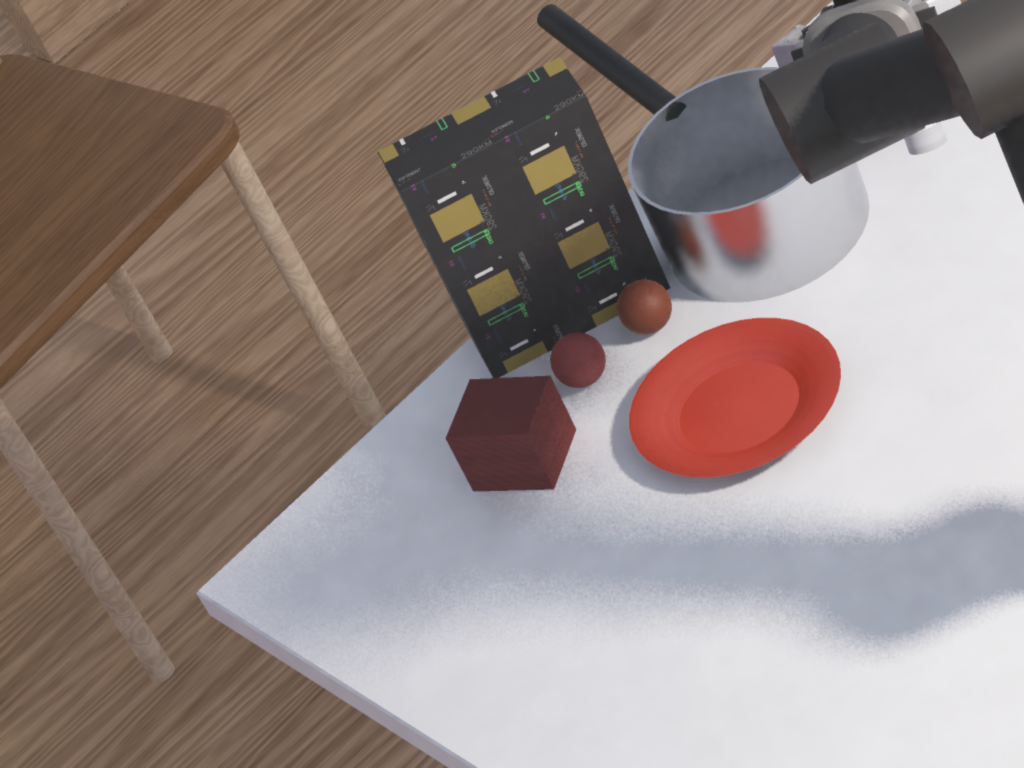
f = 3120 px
[request] How far is the ball seen at <644, 307> from where the picture was taken in feet?
[reply] The camera is 7.9ft from the ball seen at <644, 307>.
[request] What is the depth value of the plate seen at <735, 397> in feet?
[reply] Somewhere near 7.6ft.
[request] Need depth of the box seen at <524, 215> from the camera. (in feet)
[reply] 7.8ft, roughly.
[request] I want the one farther from the camera, point <763, 712> or the pot seen at <721, 170>.
[reply] It's the pot seen at <721, 170>.
[request] Depth to point <691, 119>, please. (in feet)
[reply] About 8.1ft from the camera.
[request] Estimate how far from the lens point <348, 587> is. (in feet)
[reply] Depth: 7.7ft.
